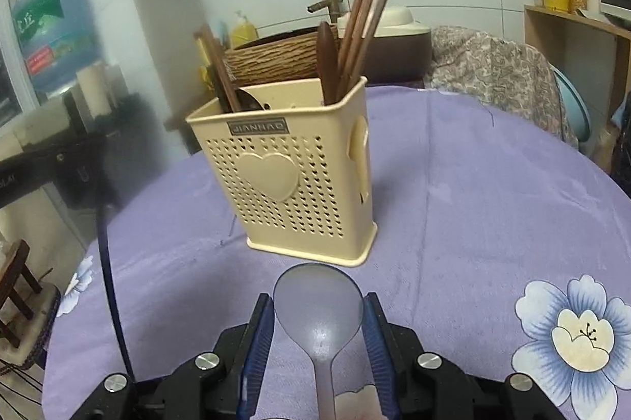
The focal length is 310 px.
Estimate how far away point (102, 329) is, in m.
0.276
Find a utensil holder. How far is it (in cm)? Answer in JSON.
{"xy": [290, 167], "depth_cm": 23.3}
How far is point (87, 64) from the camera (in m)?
0.730
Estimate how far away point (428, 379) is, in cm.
7.2
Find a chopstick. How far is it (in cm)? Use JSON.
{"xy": [208, 38], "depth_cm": 25.2}
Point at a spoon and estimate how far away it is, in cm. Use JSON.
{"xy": [318, 303], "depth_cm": 12.8}
